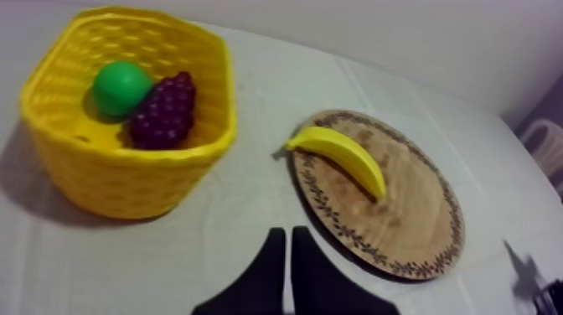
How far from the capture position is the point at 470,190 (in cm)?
50.1

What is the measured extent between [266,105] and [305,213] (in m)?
0.19

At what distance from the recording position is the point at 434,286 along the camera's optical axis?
0.34m

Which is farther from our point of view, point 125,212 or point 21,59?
point 21,59

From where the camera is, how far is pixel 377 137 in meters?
0.49

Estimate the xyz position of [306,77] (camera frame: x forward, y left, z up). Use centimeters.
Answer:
(57.1, -4.5, 15.0)

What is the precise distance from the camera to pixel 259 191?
0.36 metres

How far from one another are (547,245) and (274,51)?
2.264 ft

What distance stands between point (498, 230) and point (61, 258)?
607 millimetres

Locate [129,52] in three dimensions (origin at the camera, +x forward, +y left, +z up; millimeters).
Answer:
(350, 186, 133)

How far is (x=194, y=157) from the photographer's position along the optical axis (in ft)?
0.74

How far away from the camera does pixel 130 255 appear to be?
26.1cm

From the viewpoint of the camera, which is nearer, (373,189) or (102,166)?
(102,166)

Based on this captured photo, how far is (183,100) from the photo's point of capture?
33.4 centimetres

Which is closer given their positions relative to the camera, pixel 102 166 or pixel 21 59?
pixel 102 166

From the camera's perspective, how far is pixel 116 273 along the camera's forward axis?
0.801ft

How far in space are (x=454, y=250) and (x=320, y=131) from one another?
0.25m
